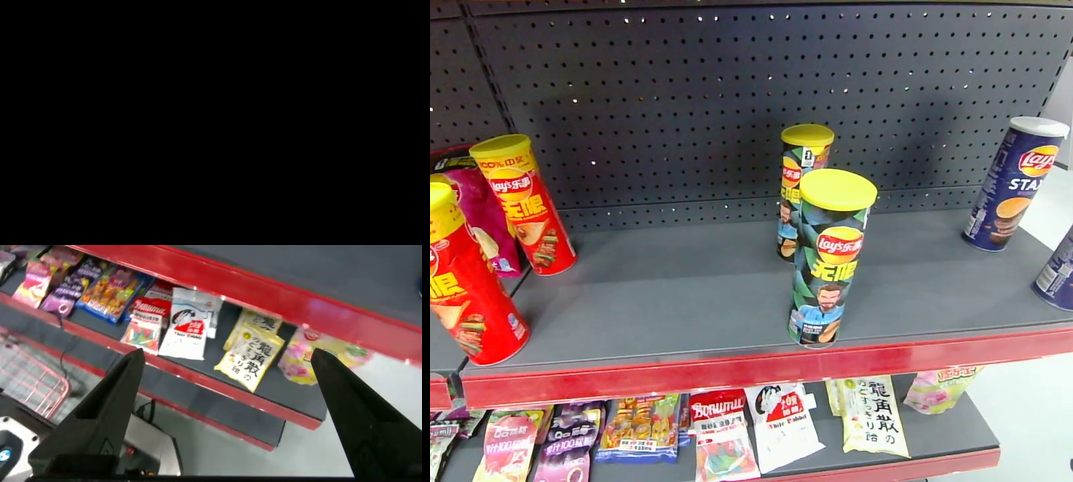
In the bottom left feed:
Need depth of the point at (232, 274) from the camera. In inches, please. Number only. 9.5
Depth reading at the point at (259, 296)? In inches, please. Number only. 9.7
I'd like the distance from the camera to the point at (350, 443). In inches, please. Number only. 3.6
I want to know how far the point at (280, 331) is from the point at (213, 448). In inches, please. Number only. 25.9
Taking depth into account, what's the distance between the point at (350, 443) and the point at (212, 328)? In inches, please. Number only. 22.9
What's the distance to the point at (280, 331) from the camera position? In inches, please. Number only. 26.8
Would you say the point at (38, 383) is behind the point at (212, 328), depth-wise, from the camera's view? Yes
